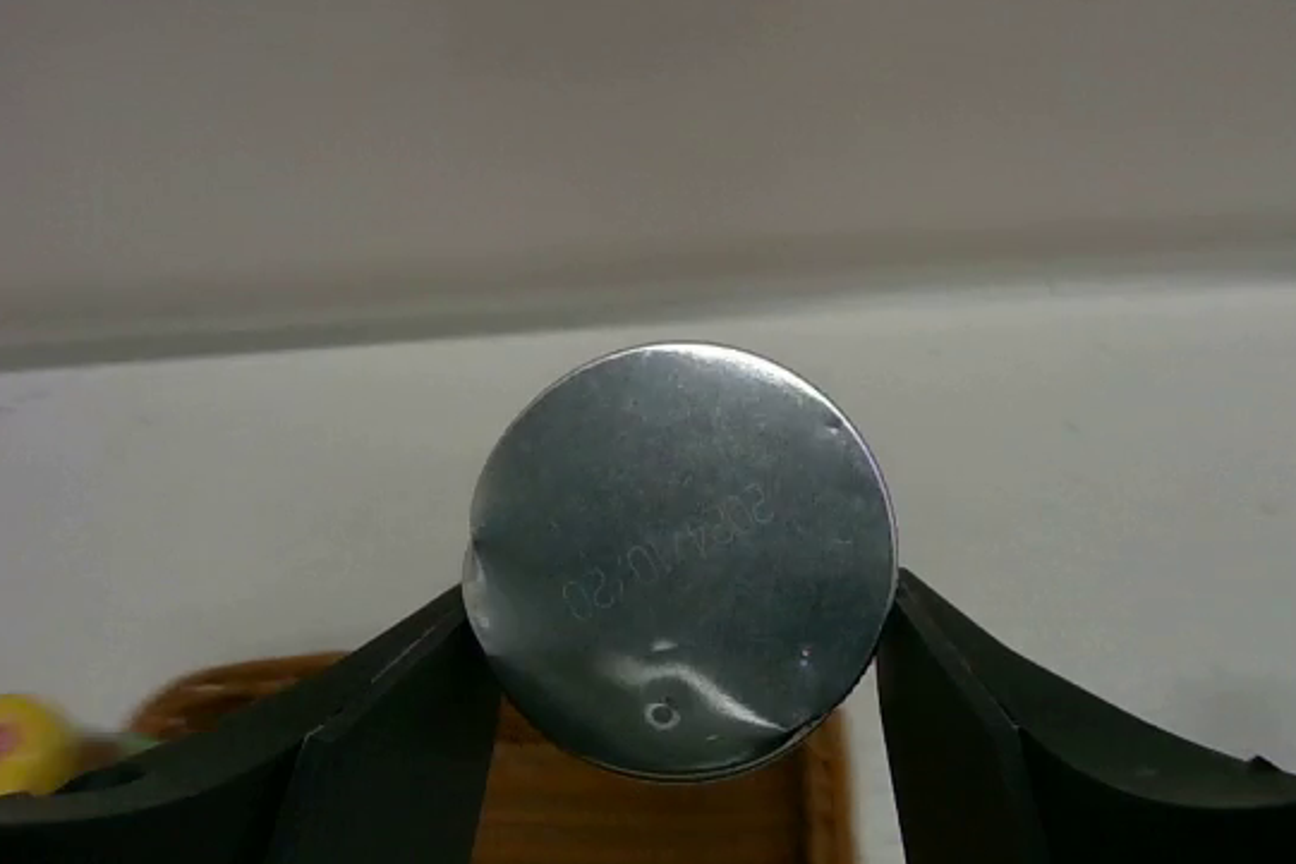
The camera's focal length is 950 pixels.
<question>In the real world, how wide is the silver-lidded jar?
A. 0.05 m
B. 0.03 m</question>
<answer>A</answer>
